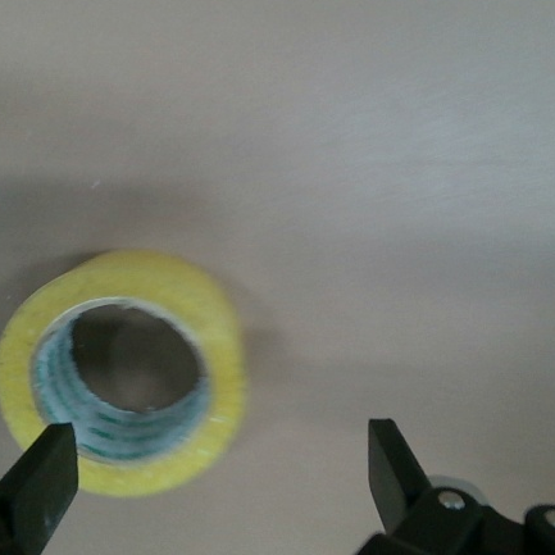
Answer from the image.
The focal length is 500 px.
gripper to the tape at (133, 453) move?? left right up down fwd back left by 46 mm, down by 43 mm, forward by 63 mm
